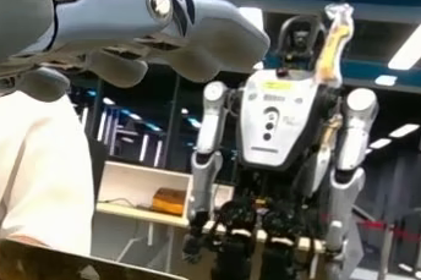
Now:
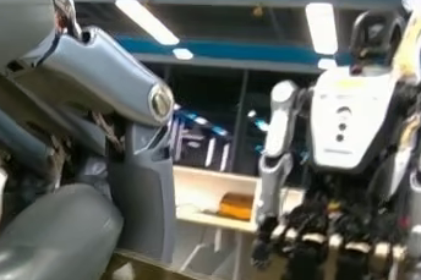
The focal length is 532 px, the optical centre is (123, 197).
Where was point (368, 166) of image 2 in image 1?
[293, 164]
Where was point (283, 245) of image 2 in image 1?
[213, 239]
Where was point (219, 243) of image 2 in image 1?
[152, 238]
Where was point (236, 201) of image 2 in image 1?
[169, 196]
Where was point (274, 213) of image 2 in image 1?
[205, 208]
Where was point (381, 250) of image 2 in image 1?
[303, 243]
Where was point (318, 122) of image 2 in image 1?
[247, 121]
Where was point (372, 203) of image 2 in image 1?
[296, 199]
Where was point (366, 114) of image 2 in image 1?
[291, 114]
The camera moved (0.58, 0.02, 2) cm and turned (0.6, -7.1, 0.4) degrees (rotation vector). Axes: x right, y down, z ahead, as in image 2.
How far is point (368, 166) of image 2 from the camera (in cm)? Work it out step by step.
In image 1: (293, 164)
Lens distortion: small
With the camera's turn undone = (293, 164) rotated by (-0.6, 7.1, -0.4) degrees = (369, 167)
Shift in x = 369 - 368 = 1 px, too small to triangulate
Depth ~ 183.2 cm
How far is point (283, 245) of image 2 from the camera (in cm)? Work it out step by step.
In image 1: (213, 239)
Lens distortion: small
With the camera's turn undone = (213, 239) rotated by (-0.6, 7.1, -0.4) degrees = (283, 245)
Shift in x = 283 - 283 = 0 px, too small to triangulate
Depth ~ 209.1 cm
